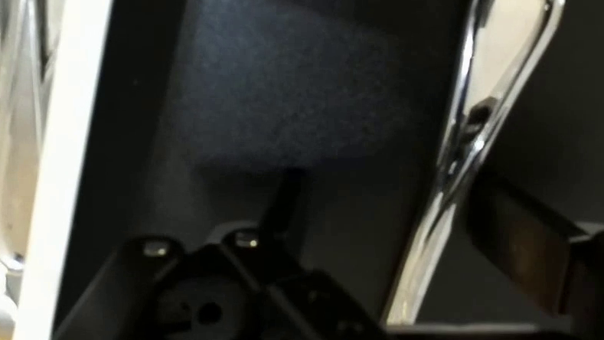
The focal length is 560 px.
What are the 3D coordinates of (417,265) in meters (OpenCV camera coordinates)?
(0.035, 0.029, 0.171)

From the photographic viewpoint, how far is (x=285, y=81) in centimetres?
15.6

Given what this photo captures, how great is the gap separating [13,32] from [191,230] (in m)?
0.07

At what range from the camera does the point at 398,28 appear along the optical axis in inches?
5.93

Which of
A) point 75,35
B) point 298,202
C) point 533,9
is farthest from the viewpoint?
point 298,202

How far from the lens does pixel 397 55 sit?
0.15 meters

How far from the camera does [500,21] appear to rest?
149 mm

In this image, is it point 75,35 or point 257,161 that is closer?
point 75,35

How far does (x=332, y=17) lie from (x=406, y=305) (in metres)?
0.09

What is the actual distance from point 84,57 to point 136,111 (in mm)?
49

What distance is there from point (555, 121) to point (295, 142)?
2.88 inches

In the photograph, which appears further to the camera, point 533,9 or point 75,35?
point 533,9

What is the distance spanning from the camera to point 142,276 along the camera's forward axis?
0.11 meters

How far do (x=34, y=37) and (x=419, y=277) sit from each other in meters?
0.13

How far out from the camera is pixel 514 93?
0.510 feet

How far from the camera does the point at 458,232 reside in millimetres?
171

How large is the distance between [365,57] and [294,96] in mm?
22

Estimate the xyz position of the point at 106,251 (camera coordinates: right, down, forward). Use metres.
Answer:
(-0.060, 0.025, 0.174)

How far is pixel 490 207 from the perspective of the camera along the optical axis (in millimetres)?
164

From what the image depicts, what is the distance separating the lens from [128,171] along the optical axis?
16.5cm

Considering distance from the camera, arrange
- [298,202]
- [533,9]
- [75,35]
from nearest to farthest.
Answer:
[75,35] → [533,9] → [298,202]

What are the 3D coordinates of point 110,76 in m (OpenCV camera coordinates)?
(-0.054, -0.026, 0.156)

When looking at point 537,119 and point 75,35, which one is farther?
point 537,119
